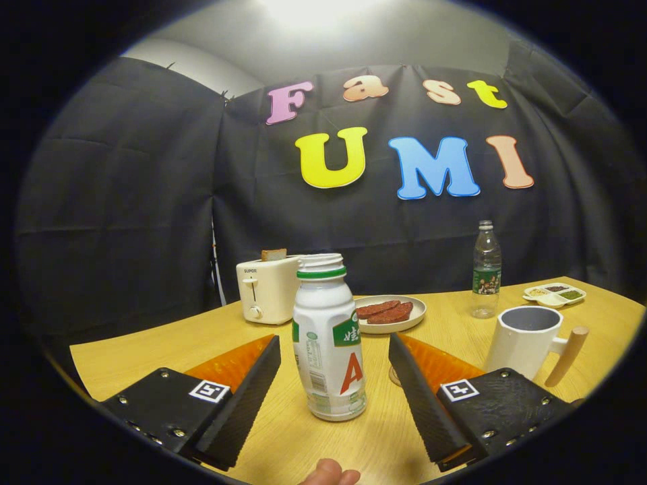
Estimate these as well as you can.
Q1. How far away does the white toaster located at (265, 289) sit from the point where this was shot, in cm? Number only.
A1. 43.8

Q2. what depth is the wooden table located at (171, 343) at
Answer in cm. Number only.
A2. 29.4

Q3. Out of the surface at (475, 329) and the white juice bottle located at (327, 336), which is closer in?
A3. white juice bottle located at (327, 336)

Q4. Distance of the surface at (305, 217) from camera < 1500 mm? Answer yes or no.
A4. Yes

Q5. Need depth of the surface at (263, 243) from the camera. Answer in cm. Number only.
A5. 92.1

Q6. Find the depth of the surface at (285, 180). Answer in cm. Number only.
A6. 91.5

